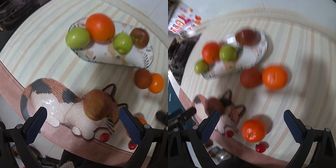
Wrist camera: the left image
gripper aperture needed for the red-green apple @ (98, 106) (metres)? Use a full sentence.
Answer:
Width-wise, the red-green apple @ (98, 106) comes in at 0.06 m.
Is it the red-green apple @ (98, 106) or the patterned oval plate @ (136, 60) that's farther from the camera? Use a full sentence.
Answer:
Between the red-green apple @ (98, 106) and the patterned oval plate @ (136, 60), the more distant from the lens is the patterned oval plate.
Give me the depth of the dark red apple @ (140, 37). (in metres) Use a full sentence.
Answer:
The distance between the lens and the dark red apple @ (140, 37) is 0.19 m.
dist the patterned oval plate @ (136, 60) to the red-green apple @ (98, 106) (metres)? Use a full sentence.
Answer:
The distance from the patterned oval plate @ (136, 60) to the red-green apple @ (98, 106) is 0.19 m.
